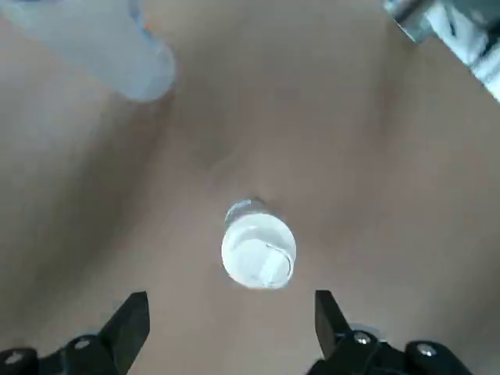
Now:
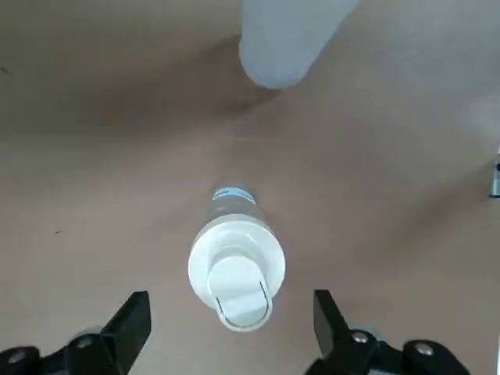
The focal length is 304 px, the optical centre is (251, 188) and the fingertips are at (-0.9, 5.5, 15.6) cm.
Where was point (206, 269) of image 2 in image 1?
[232, 258]
